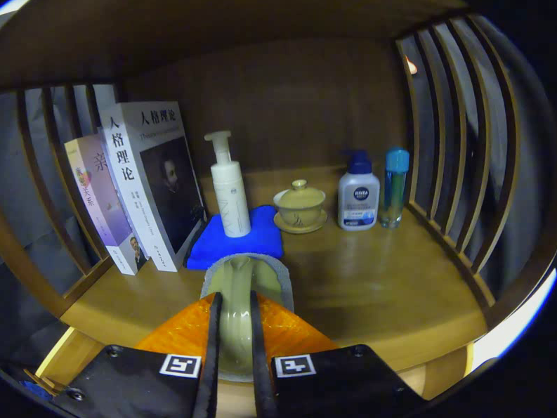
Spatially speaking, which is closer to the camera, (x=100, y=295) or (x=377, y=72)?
(x=100, y=295)

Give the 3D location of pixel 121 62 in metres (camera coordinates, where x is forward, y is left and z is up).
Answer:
(0.228, 0.238, 0.274)

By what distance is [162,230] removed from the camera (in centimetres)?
27.9

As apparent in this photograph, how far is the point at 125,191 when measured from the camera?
0.244 metres

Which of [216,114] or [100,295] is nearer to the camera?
[100,295]

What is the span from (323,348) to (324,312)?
0.159m

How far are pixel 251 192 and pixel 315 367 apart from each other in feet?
1.307

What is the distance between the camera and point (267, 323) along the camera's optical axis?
0.100 metres

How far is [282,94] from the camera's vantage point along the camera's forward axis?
1.134 feet

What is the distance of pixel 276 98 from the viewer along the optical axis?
349 mm

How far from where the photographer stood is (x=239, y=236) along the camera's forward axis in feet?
1.142

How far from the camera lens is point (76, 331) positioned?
169 millimetres

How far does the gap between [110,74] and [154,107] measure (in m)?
0.167

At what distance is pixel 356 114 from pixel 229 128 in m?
0.228

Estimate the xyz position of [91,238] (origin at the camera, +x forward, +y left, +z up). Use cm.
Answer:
(27.4, 29.1, -5.7)

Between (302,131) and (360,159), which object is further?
(302,131)

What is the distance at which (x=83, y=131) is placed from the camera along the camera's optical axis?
26.0cm
